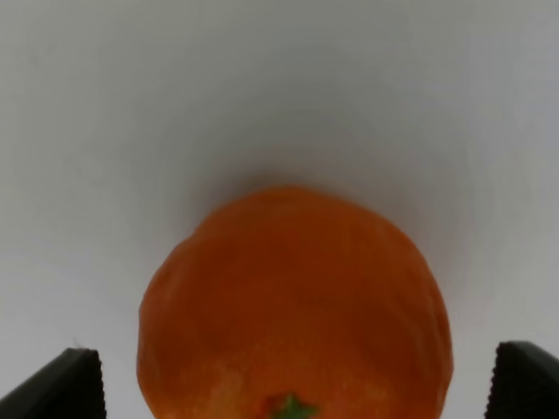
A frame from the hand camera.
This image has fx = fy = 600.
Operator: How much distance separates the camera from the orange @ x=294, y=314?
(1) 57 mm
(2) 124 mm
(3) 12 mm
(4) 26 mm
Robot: 2
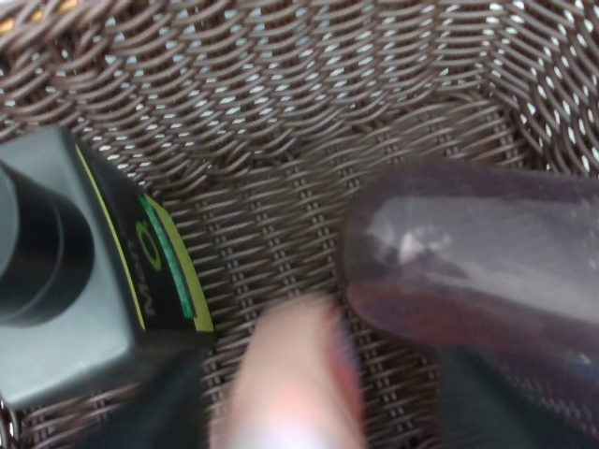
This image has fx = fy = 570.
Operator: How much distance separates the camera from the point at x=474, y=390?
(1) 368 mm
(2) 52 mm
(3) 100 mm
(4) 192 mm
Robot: 3
